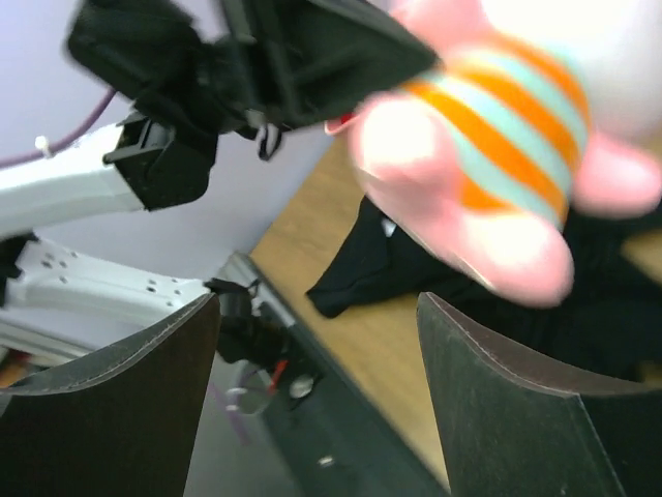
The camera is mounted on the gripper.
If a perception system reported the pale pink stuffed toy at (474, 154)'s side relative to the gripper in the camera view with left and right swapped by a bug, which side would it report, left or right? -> left
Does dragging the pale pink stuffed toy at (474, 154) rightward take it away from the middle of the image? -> yes
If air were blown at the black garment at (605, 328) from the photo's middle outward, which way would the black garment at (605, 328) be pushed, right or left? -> right
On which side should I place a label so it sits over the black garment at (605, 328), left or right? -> right
